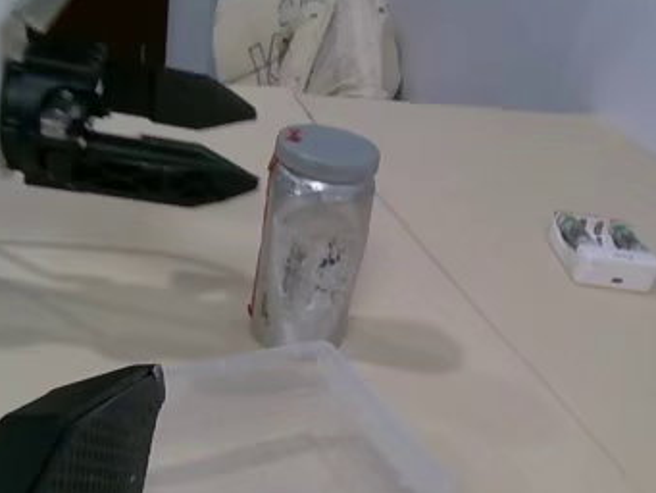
Operator: Give an estimate of the distance between the spot at (343, 35) and the spot at (81, 103). I need it in m.
Robot: roughly 1.04 m
Operator: Find the distance between the spot at (587, 303) and the camera. I need it in m.
Robot: roughly 0.50 m
Operator: The spot at (333, 45) and the spot at (81, 103): which is further from the camera?
Robot: the spot at (333, 45)
Operator: Estimate the real-world distance between the spot at (587, 303) and the spot at (306, 216). I need it in m.
Robot: roughly 0.24 m
Operator: Tell me the distance from the viewpoint to the spot at (343, 35). I need it in m.
Robot: roughly 1.32 m
Operator: If I'm looking through this camera, how far away is the spot at (306, 216)? I need it in m.
Robot: roughly 0.35 m
